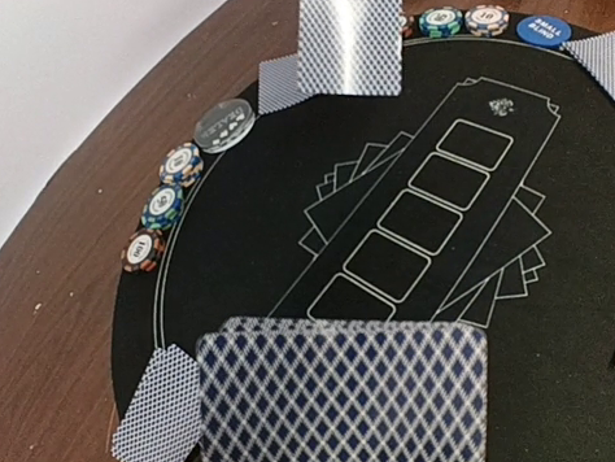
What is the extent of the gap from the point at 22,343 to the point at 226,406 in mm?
401

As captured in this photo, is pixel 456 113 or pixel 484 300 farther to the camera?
pixel 456 113

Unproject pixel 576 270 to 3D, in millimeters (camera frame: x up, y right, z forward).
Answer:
(-21, 147, 206)

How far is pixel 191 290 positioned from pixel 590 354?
10.14 inches

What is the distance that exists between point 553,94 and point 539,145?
0.182 feet

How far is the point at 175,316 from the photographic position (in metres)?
0.30

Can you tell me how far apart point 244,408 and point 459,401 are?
0.123ft

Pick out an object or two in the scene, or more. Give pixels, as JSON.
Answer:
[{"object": "clear round disc", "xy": [225, 123]}]

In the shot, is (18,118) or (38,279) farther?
(18,118)

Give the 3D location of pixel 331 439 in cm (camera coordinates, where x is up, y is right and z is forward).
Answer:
(-3.6, 0.4, 6.9)

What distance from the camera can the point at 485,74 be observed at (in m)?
0.31

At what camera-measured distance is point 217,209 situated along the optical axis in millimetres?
338

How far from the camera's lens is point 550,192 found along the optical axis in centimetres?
23.7

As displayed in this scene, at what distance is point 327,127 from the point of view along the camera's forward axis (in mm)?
341

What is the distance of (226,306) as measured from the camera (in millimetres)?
285

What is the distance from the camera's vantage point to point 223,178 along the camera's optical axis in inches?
13.99

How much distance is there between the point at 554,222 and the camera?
22.6cm

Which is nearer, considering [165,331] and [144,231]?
[165,331]
